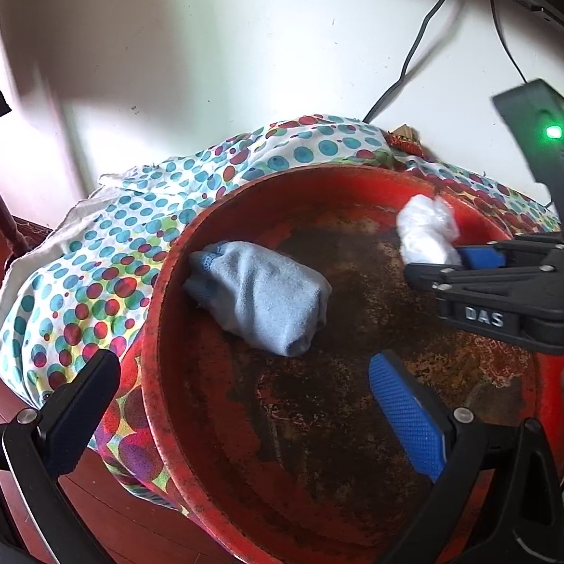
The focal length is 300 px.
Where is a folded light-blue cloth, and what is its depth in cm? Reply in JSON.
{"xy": [260, 296], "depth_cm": 15.5}
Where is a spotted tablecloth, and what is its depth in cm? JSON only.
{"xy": [92, 277], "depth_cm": 34.0}
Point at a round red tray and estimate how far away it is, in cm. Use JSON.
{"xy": [168, 286], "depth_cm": 16.0}
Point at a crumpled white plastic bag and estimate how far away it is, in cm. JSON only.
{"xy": [426, 233], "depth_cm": 16.8}
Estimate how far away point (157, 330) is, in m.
0.14
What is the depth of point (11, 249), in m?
0.75
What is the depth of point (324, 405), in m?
0.15
